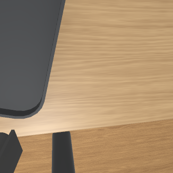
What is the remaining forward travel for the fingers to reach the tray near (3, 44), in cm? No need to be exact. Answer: 17 cm
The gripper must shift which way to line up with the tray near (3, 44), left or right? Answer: left
